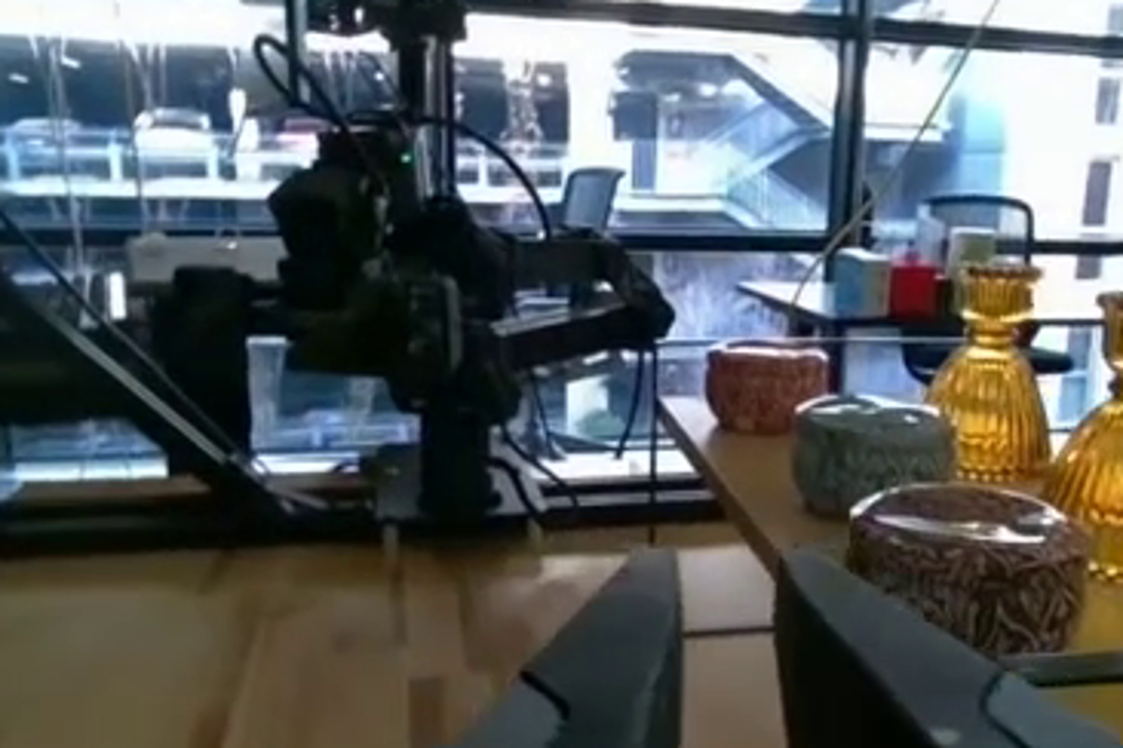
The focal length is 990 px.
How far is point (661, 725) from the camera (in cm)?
7.1
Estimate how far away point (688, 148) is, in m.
3.536
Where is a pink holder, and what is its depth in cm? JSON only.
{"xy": [768, 372], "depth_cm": 49.0}
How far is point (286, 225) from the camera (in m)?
0.602
